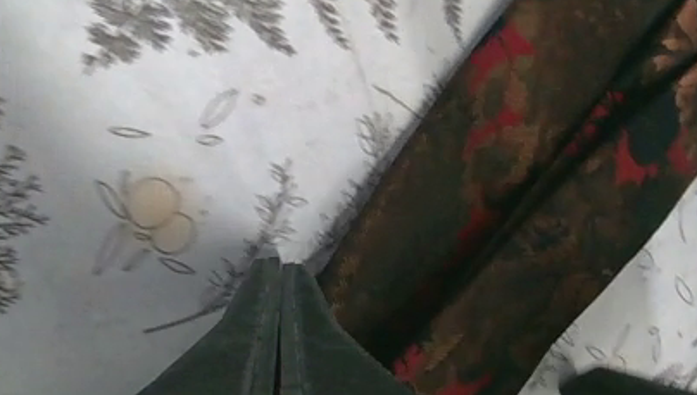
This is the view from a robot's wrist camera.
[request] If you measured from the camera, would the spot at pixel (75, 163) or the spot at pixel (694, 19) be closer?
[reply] the spot at pixel (75, 163)
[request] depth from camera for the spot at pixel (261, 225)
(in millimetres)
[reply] about 150 millimeters
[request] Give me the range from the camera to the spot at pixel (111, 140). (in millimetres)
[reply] about 131 millimeters
